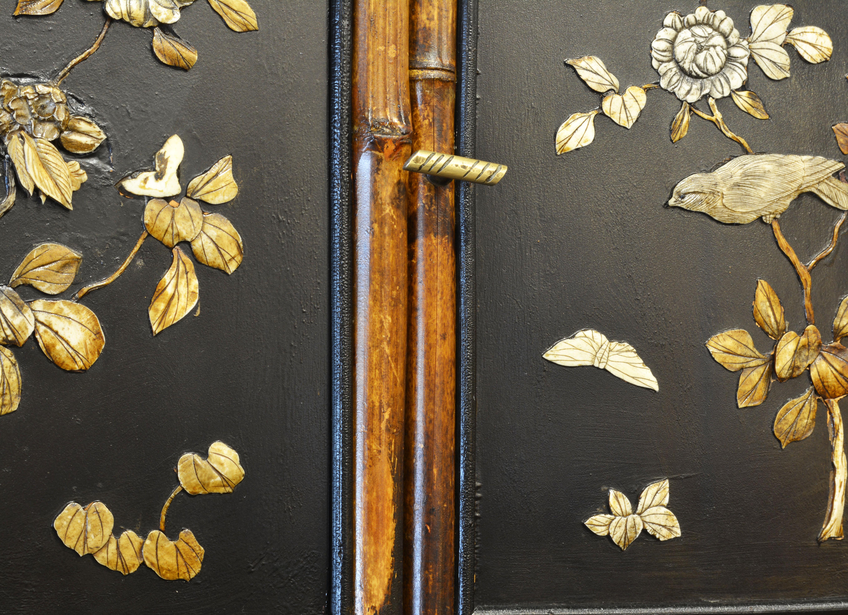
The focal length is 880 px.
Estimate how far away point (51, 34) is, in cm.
36.0
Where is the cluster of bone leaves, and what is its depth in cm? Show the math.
Pixel: (157, 544)
Edges: (80, 555), (243, 476)
Apparent span = √((243 − 80)² + (555 − 476)²) = 181 px
Physical span ≈ 7.6 cm
Depth = focal length × physical span / apparent span = 880 × 7.6 / 181 = 37.0 cm
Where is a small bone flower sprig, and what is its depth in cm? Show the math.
Pixel: (639, 520)
Edges: (587, 527), (669, 510)
Apparent span = √((669 − 587)² + (527 − 510)²) = 84 px
Physical span ≈ 4.0 cm
Depth = focal length × physical span / apparent span = 880 × 4.0 / 84 = 41.9 cm
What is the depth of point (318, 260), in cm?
39.5
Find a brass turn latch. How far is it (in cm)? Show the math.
Pixel: (454, 168)
Edges: (405, 162), (504, 175)
Apparent span = √((504 − 405)² + (175 − 162)²) = 100 px
Physical span ≈ 4.4 cm
Depth = focal length × physical span / apparent span = 880 × 4.4 / 100 = 38.7 cm
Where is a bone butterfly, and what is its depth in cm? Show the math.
Pixel: (602, 357)
Edges: (555, 343), (655, 378)
Apparent span = √((655 − 555)² + (378 − 343)²) = 106 px
Physical span ≈ 5.1 cm
Depth = focal length × physical span / apparent span = 880 × 5.1 / 106 = 42.3 cm
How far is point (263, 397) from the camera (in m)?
0.384
